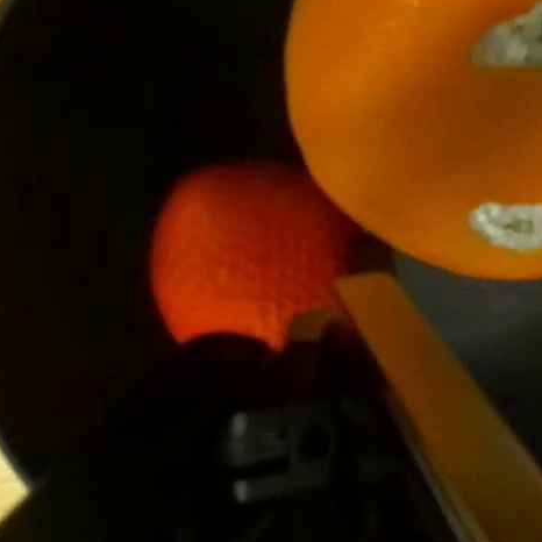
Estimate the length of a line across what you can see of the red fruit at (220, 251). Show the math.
Actual span ≈ 4.1 cm
Edges: (151, 247), (350, 261)
Apparent span = √((350 − 151)² + (261 − 247)²) = 199 px
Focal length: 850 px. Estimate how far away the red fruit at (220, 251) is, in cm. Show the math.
Depth = focal length × actual span / apparent span = 850 × 4.1 / 199 = 17.5 cm
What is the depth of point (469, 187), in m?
0.127
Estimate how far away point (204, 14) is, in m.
0.172
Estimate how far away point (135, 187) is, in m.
0.181
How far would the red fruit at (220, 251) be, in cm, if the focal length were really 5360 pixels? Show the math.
Depth = focal length × actual span / apparent span = 5360 × 4.1 / 199 = 110.4 cm
